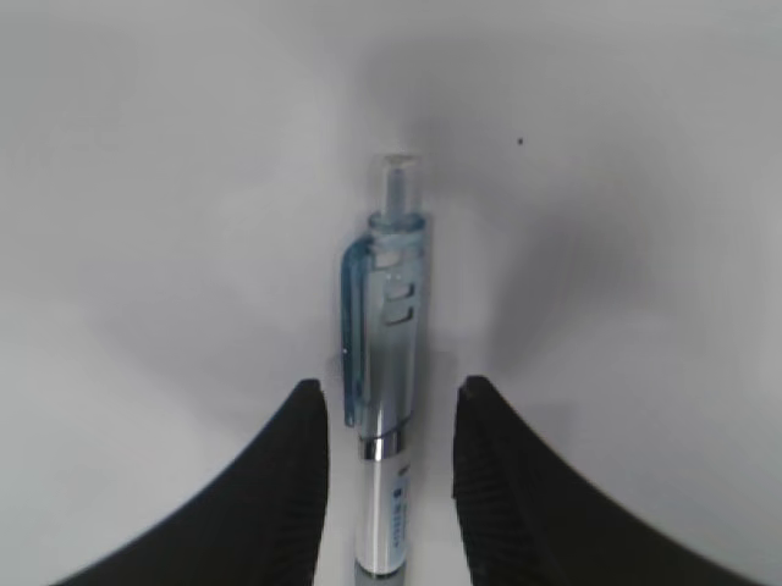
What is the current distance between the fingertips and the pen? -> ~0.3 cm
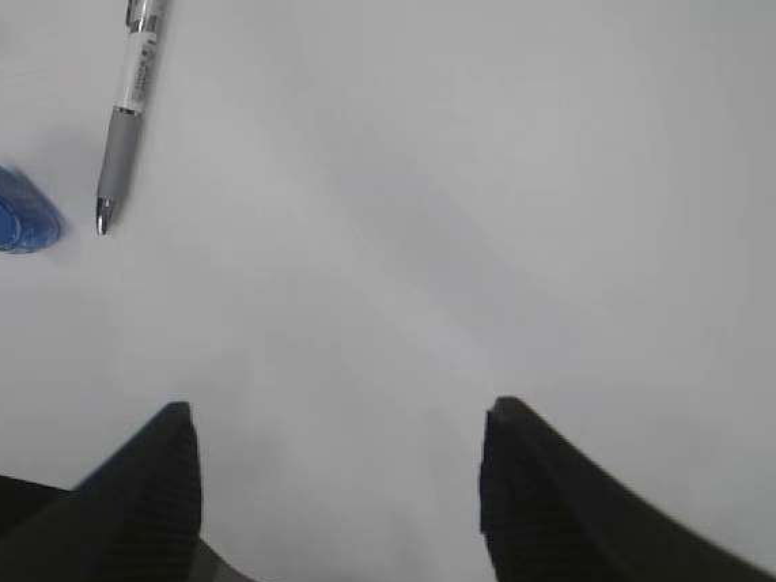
What is the current distance between the fingertips and the blue sharpener? -> ~20.6 cm
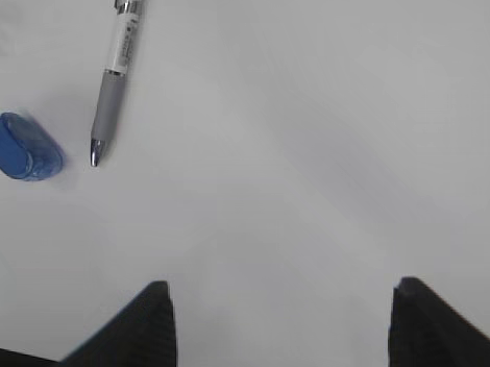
What is the current distance between the fingertips and the blue sharpener @ 20,147? -> ~20.8 cm
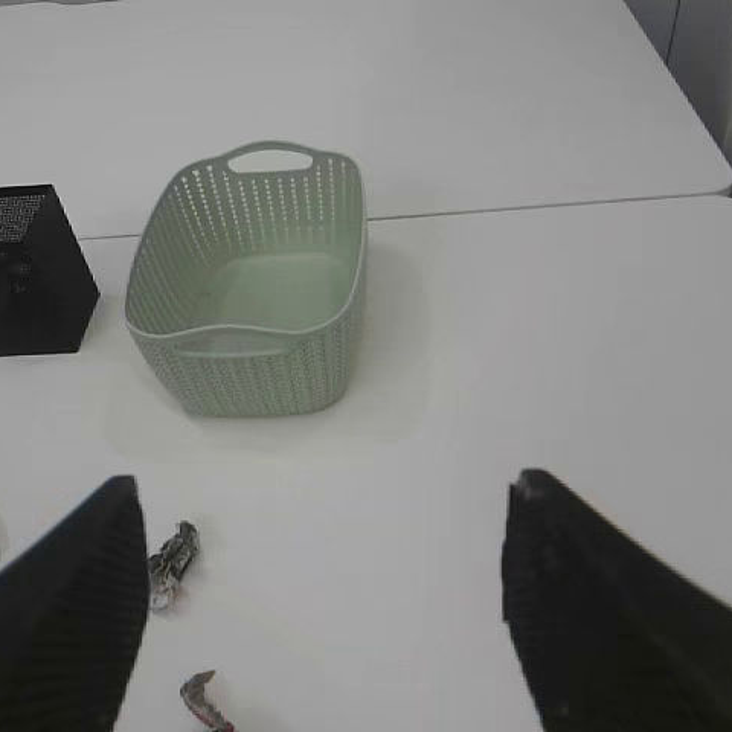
What is the current distance between the fingertips and the paper @ 173,561? -> ~33.5 cm
